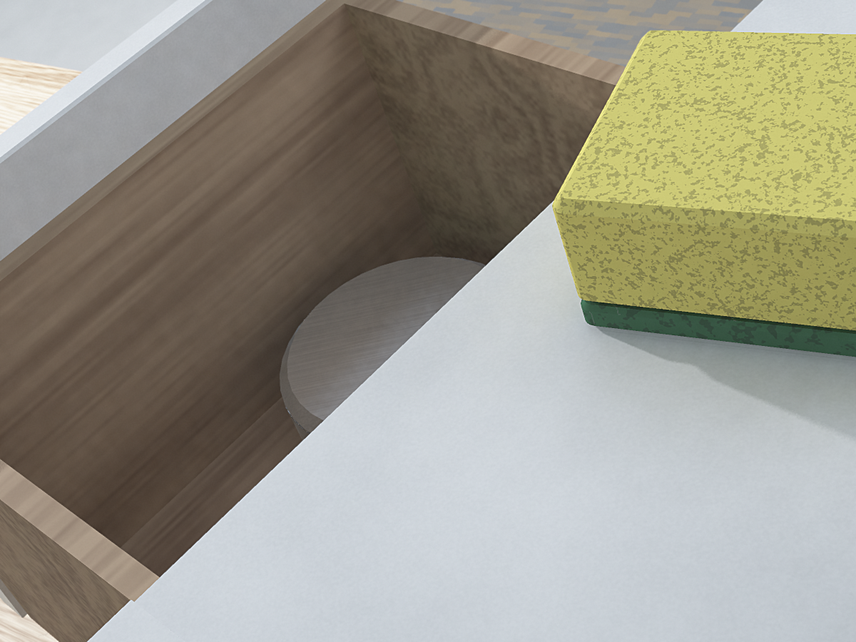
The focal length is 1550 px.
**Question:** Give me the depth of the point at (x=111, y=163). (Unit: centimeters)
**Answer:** approximately 47.2 cm

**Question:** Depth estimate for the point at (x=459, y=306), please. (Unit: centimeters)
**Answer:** approximately 32.1 cm

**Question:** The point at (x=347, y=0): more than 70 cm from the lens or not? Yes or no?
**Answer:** no

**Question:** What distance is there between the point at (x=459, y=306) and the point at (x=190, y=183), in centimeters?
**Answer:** approximately 18.8 cm

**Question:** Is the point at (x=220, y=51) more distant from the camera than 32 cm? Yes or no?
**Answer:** yes

